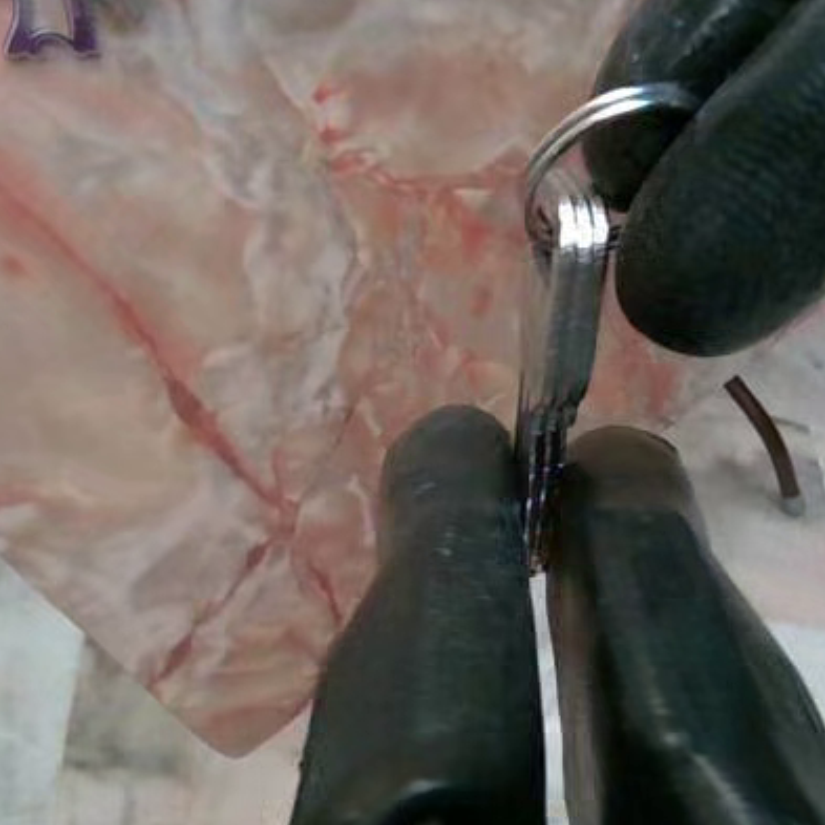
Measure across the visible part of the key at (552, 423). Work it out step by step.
Physical size ≈ 3.9 cm
Opposite edges: (539, 568), (576, 181)
Size in the image = √((576 - 539)² + (568 - 181)²) = 389 px
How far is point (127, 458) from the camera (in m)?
0.518
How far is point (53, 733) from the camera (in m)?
1.026
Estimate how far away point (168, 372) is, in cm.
50.5
